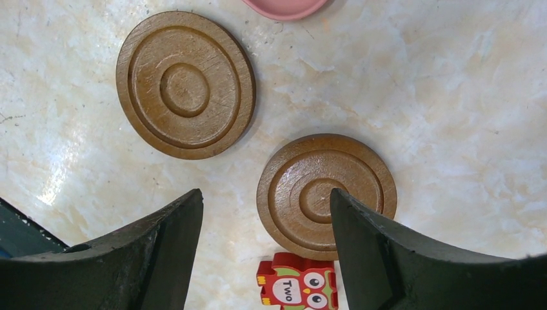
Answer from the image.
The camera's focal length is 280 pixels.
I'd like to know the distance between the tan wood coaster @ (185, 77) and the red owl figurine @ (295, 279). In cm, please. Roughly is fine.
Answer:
19cm
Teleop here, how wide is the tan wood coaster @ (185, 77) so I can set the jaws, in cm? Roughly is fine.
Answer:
11cm
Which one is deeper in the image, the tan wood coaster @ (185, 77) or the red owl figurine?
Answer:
The red owl figurine
